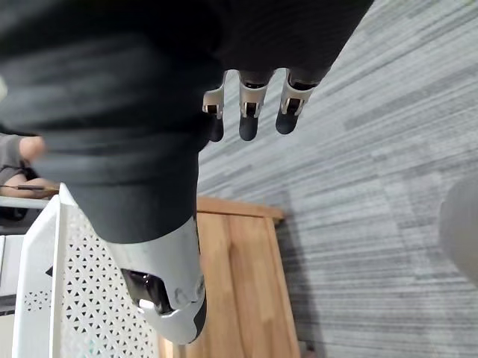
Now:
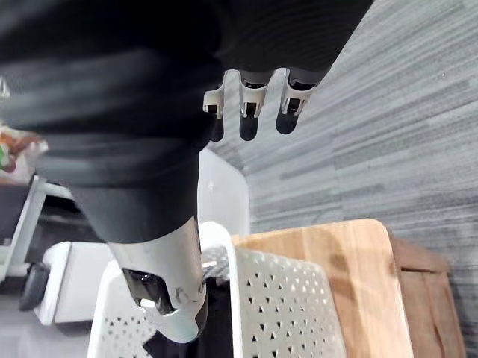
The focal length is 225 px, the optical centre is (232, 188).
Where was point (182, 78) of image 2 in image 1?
on the gripper
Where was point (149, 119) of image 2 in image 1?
on the gripper
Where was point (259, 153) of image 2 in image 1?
hidden
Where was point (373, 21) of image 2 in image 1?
hidden
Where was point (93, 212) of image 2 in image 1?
on the gripper
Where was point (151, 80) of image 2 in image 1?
on the gripper
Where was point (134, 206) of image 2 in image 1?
on the gripper
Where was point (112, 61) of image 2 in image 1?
on the gripper
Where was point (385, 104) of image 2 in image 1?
hidden
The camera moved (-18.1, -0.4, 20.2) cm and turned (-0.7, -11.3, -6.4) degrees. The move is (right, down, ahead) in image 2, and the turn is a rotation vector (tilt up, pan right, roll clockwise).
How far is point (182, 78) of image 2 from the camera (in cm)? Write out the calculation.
Match in image 1: it moves with the camera, so can't triangulate
Estimated depth ≈ 4.7 cm
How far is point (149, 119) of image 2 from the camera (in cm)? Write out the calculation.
Match in image 1: it moves with the camera, so can't triangulate
Estimated depth ≈ 4.8 cm
